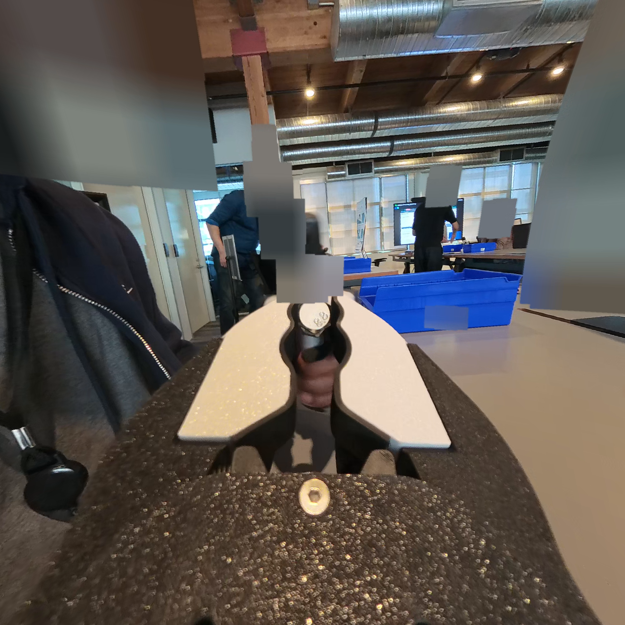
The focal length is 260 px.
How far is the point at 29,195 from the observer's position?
9.32 inches

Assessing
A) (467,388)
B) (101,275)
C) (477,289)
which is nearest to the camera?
(101,275)

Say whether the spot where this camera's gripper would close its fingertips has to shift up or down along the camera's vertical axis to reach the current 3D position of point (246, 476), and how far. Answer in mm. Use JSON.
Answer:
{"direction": "down", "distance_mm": 41}

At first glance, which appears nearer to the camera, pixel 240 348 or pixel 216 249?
pixel 240 348

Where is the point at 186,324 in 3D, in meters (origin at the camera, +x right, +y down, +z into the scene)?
(-1.585, 0.154, 3.303)

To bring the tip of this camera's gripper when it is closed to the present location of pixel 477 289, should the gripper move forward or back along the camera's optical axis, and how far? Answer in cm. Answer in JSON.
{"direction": "forward", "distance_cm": 36.7}

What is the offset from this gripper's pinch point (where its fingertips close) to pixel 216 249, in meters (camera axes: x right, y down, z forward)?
(-0.763, -0.491, 1.934)

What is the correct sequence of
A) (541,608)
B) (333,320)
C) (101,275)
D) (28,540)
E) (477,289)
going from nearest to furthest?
1. (541,608)
2. (333,320)
3. (28,540)
4. (101,275)
5. (477,289)

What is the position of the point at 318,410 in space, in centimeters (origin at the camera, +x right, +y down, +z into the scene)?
(0.7, 10.9, 29.2)

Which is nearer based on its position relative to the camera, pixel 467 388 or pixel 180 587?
pixel 180 587

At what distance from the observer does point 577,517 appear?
171 mm

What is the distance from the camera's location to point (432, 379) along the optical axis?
81 millimetres

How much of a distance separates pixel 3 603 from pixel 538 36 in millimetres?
4029

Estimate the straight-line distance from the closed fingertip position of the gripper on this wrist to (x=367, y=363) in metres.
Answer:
0.066

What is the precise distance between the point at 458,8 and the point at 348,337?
10.251 feet

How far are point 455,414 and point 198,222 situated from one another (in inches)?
184.17

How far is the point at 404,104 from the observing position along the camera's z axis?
15.247 feet

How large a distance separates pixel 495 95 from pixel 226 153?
4702mm

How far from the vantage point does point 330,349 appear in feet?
0.453

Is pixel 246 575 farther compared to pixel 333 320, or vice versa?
pixel 333 320

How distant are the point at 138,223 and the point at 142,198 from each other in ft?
1.039

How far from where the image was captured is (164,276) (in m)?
2.999

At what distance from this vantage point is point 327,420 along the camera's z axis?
11.57 inches

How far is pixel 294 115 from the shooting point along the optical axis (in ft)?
14.929

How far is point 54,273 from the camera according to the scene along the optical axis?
0.224 meters

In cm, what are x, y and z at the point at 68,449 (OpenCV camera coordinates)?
(-18.9, 10.6, 20.3)

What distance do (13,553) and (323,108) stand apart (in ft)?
18.648
